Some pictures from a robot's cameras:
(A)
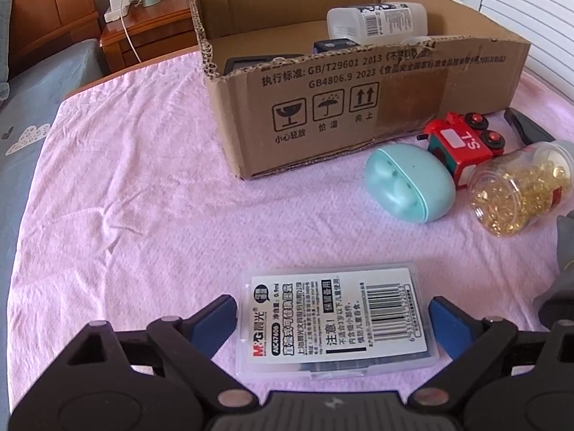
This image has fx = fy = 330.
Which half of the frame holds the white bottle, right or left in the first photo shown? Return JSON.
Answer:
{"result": "right"}
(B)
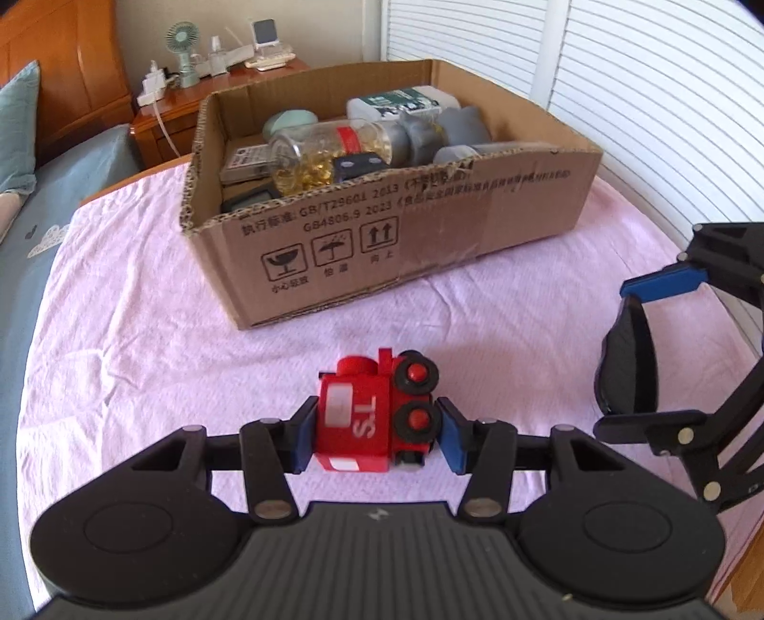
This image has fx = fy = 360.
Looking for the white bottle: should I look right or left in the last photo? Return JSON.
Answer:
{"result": "left"}
